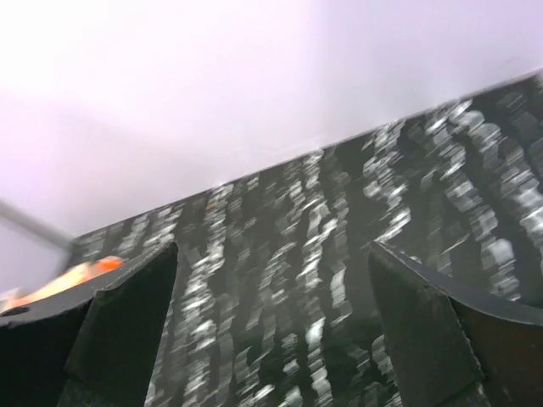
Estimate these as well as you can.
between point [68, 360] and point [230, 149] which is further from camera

point [230, 149]

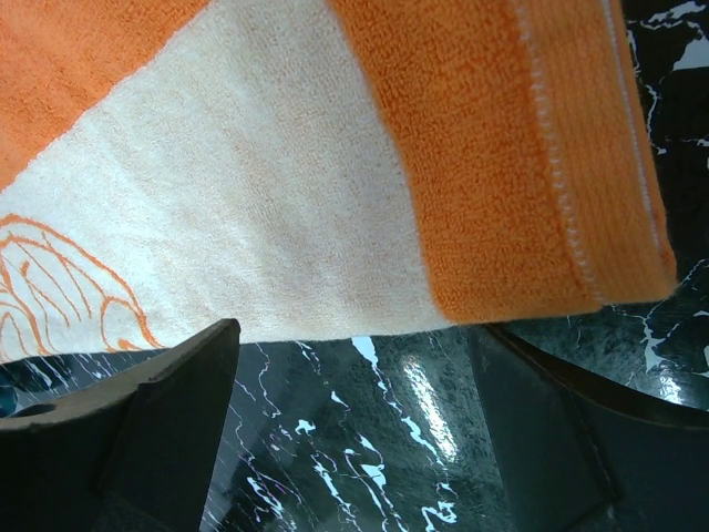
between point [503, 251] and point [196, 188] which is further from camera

point [196, 188]

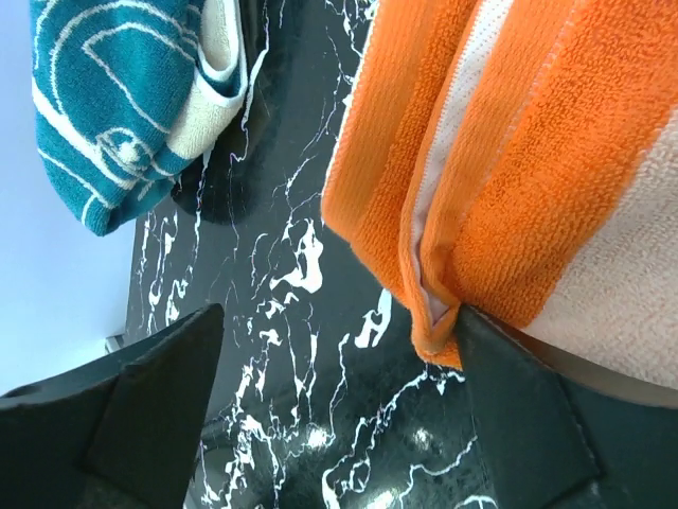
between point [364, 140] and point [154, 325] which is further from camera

point [154, 325]

